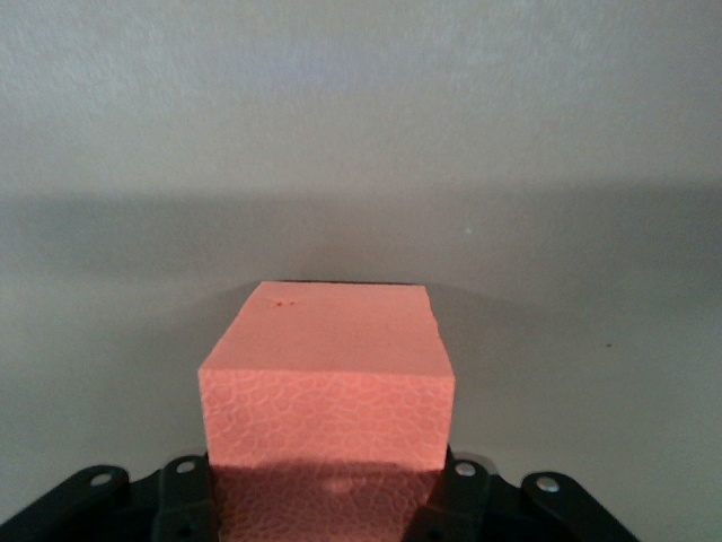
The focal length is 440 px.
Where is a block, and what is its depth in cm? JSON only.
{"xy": [327, 381], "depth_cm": 10.5}
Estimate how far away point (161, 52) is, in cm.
14.1
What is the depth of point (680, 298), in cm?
16.7
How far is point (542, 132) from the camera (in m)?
0.148
